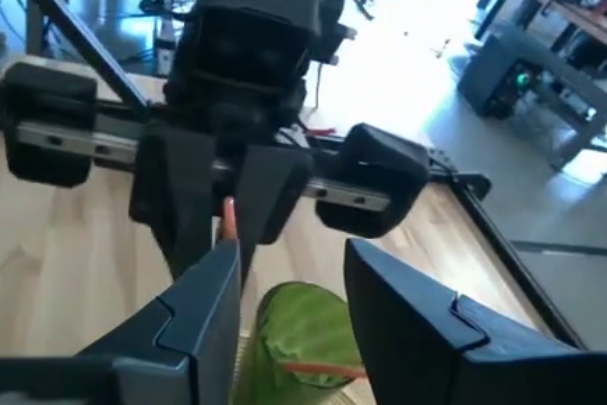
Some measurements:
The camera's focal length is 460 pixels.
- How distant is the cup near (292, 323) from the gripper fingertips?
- My estimate: 10.9 in.
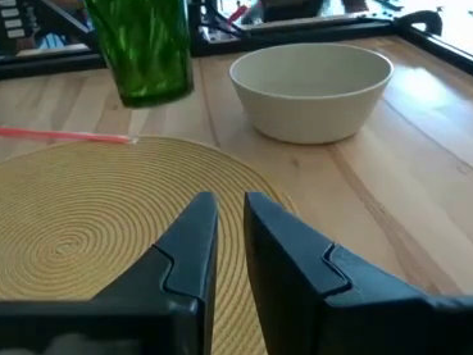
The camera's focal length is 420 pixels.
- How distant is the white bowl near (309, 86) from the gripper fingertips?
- My estimate: 17.0 in.
